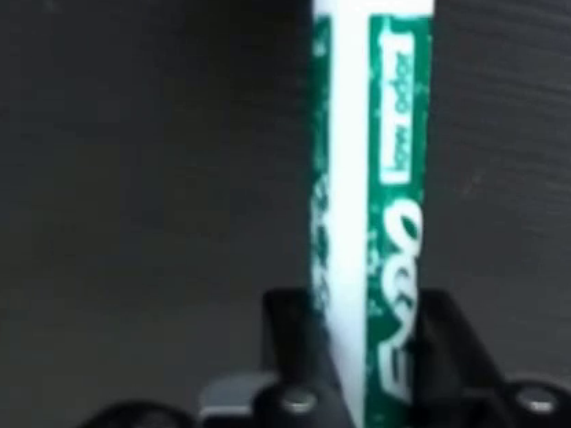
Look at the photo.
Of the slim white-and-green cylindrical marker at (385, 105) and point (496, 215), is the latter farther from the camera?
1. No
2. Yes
2
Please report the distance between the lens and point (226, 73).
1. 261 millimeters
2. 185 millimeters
2
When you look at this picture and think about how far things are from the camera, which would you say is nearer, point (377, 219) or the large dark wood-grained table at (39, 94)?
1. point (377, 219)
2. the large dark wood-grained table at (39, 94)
1
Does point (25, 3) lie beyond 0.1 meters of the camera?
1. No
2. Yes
2
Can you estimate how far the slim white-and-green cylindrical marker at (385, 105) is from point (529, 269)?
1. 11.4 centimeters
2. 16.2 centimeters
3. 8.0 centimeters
3
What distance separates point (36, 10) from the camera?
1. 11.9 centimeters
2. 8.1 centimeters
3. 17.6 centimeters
3
